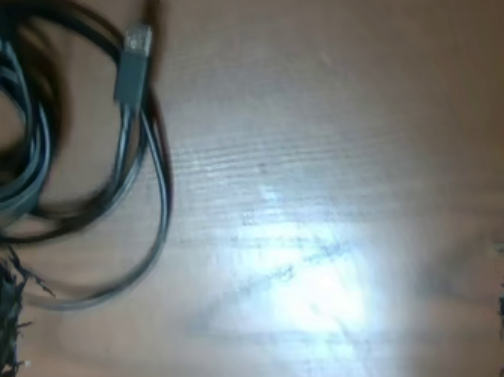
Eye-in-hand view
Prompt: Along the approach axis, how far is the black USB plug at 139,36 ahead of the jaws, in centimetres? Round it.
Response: 14 centimetres.

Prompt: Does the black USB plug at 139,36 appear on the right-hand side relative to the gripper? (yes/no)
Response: No.

